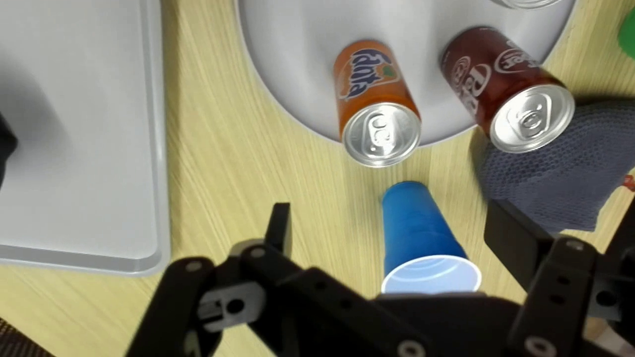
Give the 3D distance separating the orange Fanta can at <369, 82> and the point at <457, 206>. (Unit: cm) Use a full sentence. The segment joining the orange Fanta can at <369, 82> and the point at <457, 206> has a length of 25.8 cm.
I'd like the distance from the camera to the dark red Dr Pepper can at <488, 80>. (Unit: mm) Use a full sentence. The estimated depth of the dark red Dr Pepper can at <488, 80> from the camera is 253 mm.
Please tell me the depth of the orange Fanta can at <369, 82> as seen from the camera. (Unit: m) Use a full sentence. The camera is separated from the orange Fanta can at <369, 82> by 0.250 m.
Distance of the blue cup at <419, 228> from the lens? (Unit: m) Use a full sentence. Relative to the camera, the blue cup at <419, 228> sits at a depth of 0.349 m.
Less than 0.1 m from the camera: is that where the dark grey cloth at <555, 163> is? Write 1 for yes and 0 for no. 0
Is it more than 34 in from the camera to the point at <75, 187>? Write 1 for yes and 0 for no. 0
